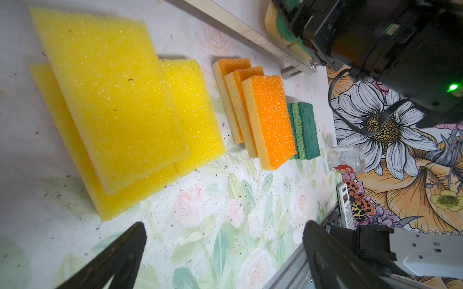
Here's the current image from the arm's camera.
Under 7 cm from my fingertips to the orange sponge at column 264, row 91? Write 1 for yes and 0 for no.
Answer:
0
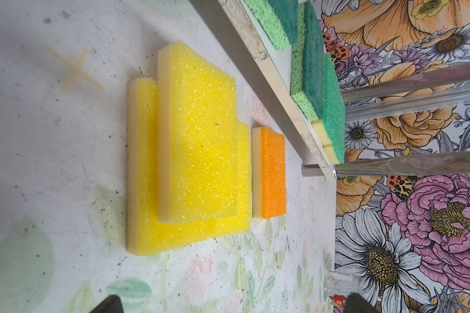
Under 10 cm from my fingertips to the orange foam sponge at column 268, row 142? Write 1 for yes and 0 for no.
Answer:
0
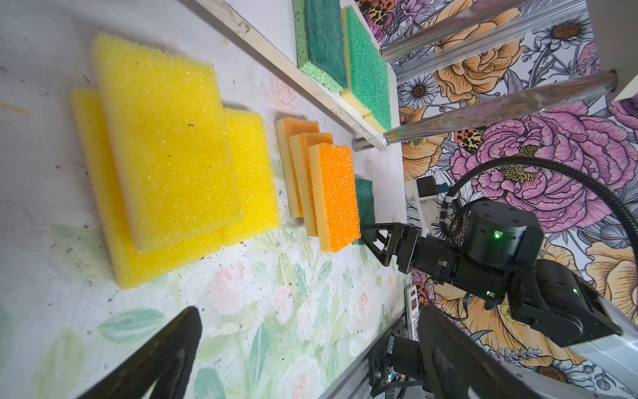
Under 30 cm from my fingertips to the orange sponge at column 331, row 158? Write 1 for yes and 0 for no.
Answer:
1
